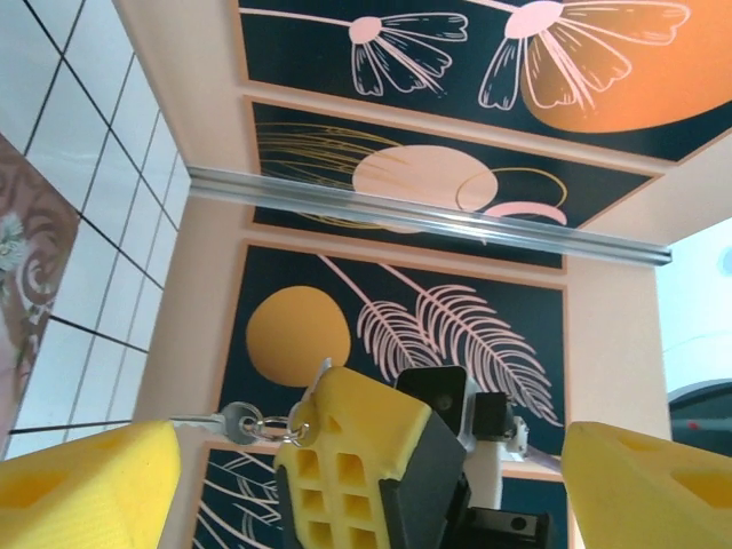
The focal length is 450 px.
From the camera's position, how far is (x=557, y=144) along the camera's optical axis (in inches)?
25.12

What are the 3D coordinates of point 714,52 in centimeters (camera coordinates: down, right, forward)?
(-23.2, 36.1, 46.2)

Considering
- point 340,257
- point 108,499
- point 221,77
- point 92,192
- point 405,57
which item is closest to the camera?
point 108,499

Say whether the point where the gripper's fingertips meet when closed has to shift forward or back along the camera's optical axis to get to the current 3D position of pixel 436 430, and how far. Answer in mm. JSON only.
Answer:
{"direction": "forward", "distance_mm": 65}

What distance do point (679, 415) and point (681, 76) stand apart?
6.737 ft

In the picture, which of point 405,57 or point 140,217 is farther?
point 140,217

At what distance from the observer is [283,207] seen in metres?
0.84

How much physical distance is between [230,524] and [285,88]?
64.5 cm

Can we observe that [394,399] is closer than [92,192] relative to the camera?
Yes

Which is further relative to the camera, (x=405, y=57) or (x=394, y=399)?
(x=405, y=57)

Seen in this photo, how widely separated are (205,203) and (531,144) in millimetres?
564

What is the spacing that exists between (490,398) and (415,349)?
59.5cm

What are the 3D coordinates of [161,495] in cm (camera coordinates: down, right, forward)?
(4.3, -3.9, 8.7)

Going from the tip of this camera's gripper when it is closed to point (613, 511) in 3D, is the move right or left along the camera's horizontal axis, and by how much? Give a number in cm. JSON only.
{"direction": "right", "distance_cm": 4.1}

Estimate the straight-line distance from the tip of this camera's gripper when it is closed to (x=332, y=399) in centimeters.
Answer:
5.3

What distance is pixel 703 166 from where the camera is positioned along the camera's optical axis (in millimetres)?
646

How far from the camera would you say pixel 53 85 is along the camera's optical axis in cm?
36.4

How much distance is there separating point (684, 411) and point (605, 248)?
1616 mm

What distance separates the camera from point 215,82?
590 mm

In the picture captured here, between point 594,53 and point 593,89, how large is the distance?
59mm

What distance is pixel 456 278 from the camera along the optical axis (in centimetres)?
86.5

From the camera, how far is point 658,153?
0.63m

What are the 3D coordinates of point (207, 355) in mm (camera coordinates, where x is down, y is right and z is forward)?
(130, -260, 752)

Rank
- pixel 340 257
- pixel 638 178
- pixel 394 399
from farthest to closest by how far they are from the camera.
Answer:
pixel 340 257
pixel 638 178
pixel 394 399

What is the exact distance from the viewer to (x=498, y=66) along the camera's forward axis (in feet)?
1.69

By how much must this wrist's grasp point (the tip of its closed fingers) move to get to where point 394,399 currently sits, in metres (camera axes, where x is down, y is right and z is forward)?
(0.007, 0.009, 0.060)

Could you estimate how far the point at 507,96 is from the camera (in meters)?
0.56
